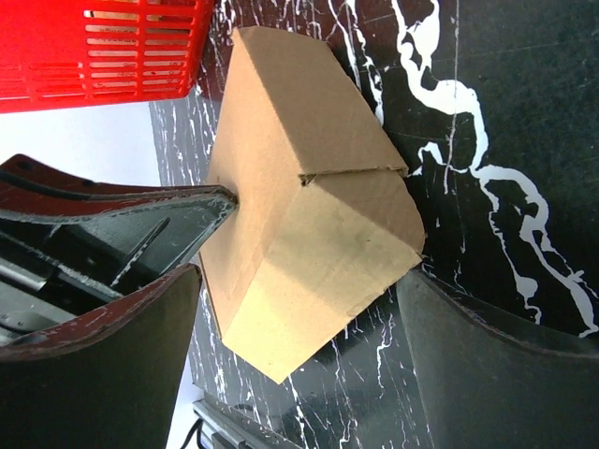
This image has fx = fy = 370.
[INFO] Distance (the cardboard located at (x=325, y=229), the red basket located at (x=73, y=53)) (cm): 34
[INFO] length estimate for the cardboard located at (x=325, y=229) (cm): 18
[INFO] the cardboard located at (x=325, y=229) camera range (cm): 14
